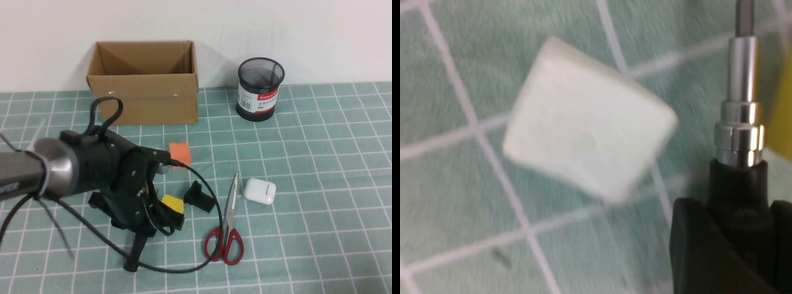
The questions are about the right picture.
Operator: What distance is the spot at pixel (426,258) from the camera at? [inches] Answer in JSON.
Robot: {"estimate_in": 5.8}
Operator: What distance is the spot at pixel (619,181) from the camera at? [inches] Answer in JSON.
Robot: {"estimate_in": 3.8}
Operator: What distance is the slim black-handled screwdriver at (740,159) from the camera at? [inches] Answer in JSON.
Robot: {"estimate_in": 4.1}
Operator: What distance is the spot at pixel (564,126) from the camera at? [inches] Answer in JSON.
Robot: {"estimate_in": 3.6}
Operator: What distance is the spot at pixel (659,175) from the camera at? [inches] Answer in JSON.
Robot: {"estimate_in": 5.4}
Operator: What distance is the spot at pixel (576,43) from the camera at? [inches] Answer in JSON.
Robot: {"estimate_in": 4.9}
